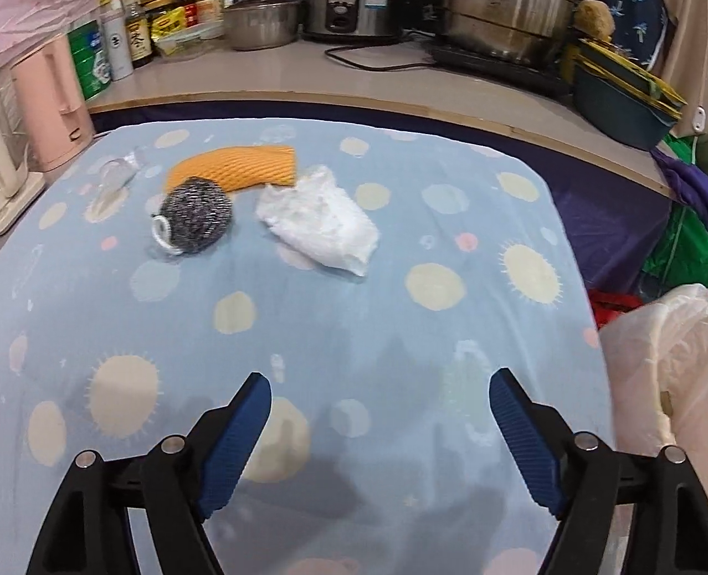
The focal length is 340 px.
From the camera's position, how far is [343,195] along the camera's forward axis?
0.283 metres

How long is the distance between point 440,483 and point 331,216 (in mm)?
202

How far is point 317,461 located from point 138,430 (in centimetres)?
11.6

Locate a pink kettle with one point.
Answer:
(53,104)

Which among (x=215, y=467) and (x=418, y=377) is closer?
(x=215, y=467)

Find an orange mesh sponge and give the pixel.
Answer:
(236, 171)

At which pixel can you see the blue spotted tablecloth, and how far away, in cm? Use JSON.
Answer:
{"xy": [322, 321], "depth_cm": 22.9}

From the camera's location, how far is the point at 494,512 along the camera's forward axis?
0.504ft

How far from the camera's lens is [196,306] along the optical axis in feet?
0.756

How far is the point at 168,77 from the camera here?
0.513m

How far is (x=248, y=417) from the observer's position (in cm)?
9.4

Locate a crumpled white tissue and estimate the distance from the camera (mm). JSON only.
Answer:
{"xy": [319, 221], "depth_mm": 257}

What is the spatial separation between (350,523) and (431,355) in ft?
0.387

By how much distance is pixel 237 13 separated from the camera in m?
0.522

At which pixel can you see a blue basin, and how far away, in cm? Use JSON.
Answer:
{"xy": [626, 99], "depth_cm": 34.9}

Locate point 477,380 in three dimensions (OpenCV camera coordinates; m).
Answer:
(0.079, 0.061, 0.206)

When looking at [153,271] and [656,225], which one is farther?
[656,225]

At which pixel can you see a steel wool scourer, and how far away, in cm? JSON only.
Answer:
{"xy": [194, 215], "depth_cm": 23.3}

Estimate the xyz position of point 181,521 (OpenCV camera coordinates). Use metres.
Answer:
(-0.035, 0.046, 0.049)

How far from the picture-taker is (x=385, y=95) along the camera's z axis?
0.411 metres

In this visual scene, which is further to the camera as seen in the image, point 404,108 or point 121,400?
point 404,108

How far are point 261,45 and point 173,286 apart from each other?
24.98 inches

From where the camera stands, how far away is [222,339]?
0.216 meters
